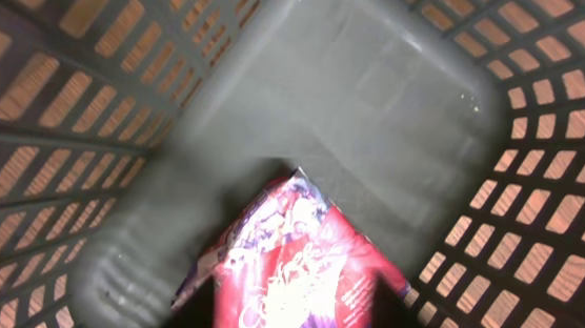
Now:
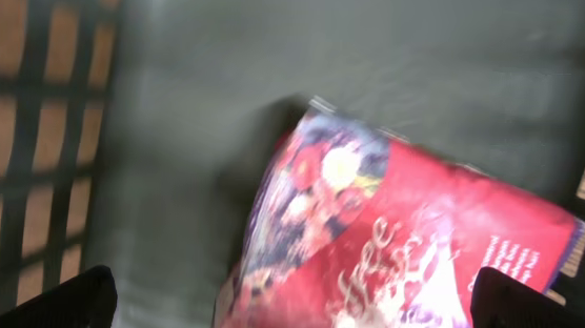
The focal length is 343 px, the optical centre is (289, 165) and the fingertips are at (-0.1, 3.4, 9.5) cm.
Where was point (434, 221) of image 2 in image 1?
[337, 256]
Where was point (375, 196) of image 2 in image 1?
[312, 230]
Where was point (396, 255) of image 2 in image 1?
[311, 266]
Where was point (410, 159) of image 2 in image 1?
[338, 219]
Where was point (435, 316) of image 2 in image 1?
[318, 306]
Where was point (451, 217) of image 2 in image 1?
[346, 257]
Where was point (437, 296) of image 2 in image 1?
[327, 296]
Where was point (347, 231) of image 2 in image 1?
[292, 243]
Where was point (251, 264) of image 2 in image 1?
[236, 244]
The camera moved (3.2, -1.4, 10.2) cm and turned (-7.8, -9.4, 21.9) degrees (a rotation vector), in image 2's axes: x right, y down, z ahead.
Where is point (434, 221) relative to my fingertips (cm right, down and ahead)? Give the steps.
Same point in image 1: (337, 256)
Lens distortion: small
With the camera's turn undone = (337, 256) rotated by (7.8, 9.4, -21.9) degrees = (416, 176)
Parallax in y = 176 - 221 = -45 px
Pixels from centre = 176 - 165 = 11 px
Depth = (focal length * move down - pixels from centre * move ahead) / parallax = (343 * (-1.4) - 11 * 10.2) / (-45) = (-480.2 - 112.2) / (-45) = -592.4 / (-45) = 13.2 cm
Right of the camera = (x - centre x) * depth / focal length = (434 - 289) * 13.2 / 343 = 5.6 cm
Down from the camera = (y - centre y) * depth / focal length = (221 - 165) * 13.2 / 343 = 2.2 cm
From the fingertips = (right, down, depth) - fingertips = (5.6, 2.2, 13.2) - (-0.1, 3.4, 9.5) = (5.7, -1.2, 3.7) cm
Between the fingers? no
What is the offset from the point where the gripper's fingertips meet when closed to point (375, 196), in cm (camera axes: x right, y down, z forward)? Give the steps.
Same point in image 1: (312, 230)
Lens distortion: small
With the camera's turn undone = (312, 230) rotated by (7.8, 9.4, -21.9) degrees = (382, 161)
Parallax in y = 161 - 196 = -35 px
Pixels from centre = 161 - 165 = -4 px
Depth = (focal length * move down - pixels from centre * move ahead) / parallax = (343 * (-1.4) - (-4) * 10.2) / (-35) = (-480.2 - (-40.8)) / (-35) = -439.4 / (-35) = 12.6 cm
Right of the camera = (x - centre x) * depth / focal length = (375 - 289) * 12.6 / 343 = 3.2 cm
Down from the camera = (y - centre y) * depth / focal length = (196 - 165) * 12.6 / 343 = 1.1 cm
From the fingertips = (right, down, depth) - fingertips = (3.2, 1.1, 12.6) - (-0.1, 3.4, 9.5) = (3.3, -2.3, 3.1) cm
Between the fingers? no
